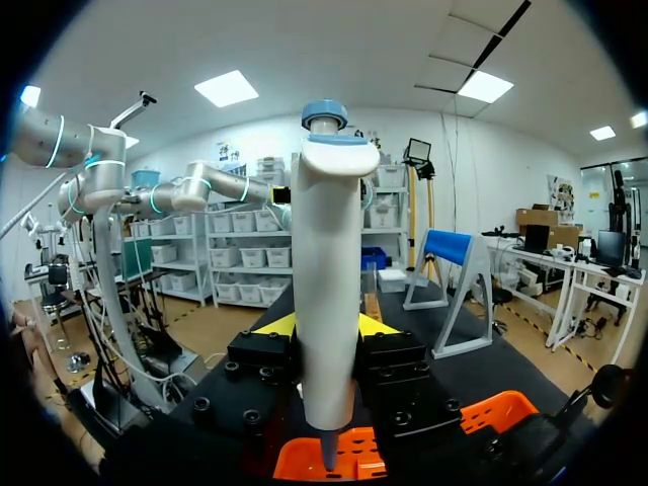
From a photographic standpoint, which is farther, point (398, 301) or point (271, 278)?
point (271, 278)

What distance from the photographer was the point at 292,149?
2708 mm

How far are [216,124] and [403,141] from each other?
2.790 m

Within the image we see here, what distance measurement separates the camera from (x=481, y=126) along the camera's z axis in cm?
239.0

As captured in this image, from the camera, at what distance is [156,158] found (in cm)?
293.4

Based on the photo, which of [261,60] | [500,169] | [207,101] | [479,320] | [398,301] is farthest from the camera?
[500,169]

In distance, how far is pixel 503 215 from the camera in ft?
8.071

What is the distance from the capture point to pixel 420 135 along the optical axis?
2517mm

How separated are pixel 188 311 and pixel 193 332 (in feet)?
2.072

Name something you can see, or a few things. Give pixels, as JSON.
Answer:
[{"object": "bin", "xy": [496, 410]}, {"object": "pipette", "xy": [326, 294]}]

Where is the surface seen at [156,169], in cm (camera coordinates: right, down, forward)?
(-328.4, -128.0, 294.7)

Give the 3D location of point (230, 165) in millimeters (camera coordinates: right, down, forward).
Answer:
(-1440, -1044, 2785)

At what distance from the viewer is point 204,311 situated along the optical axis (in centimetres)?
224.6

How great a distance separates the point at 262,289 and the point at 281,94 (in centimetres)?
234.5

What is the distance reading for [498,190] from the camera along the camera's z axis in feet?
8.019

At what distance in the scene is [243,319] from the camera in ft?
6.991

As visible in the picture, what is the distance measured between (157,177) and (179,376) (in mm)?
3408

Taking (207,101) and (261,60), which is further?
(207,101)
